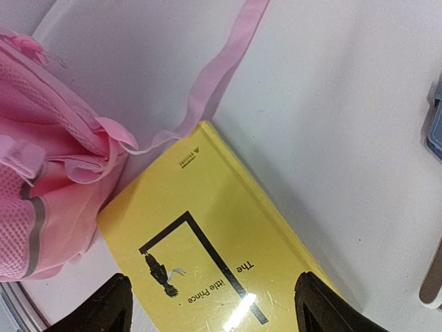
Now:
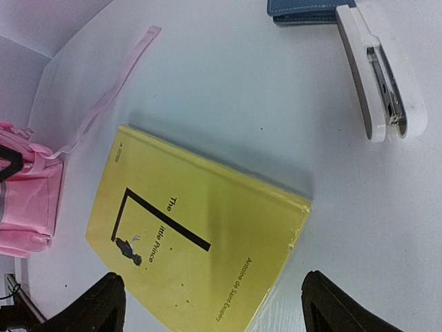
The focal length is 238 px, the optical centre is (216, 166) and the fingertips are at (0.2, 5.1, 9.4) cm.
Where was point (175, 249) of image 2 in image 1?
[226, 307]
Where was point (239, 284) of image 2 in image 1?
out of view
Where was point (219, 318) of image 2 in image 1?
out of view
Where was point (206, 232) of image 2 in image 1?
[270, 310]
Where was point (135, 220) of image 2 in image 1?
[185, 254]
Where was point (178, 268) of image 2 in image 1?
[221, 324]
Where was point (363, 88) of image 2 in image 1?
out of view
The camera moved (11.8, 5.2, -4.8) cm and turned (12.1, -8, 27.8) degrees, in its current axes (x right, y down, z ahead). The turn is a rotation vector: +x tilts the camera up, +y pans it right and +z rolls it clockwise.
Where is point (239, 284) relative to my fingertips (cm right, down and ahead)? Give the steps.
In image 1: out of view, so can't triangulate
Depth by eye ≈ 14.6 cm
Right of the camera ≈ 1.6 cm
Down from the camera ≈ 7.9 cm
From the fingertips = (right, down, depth) - fingertips = (1.6, 7.9, 14.6) - (0.2, 5.1, 9.4) = (1.4, 2.8, 5.2) cm
Between the fingers? no
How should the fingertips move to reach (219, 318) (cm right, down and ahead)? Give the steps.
In image 1: out of view, so can't triangulate
Depth by eye ≈ 14.8 cm
Right of the camera ≈ 0.3 cm
Down from the camera ≈ 10.9 cm
From the fingertips = (right, down, depth) - fingertips = (0.3, 10.9, 14.8) - (0.2, 5.1, 9.4) = (0.1, 5.8, 5.4) cm
Between the fingers? no
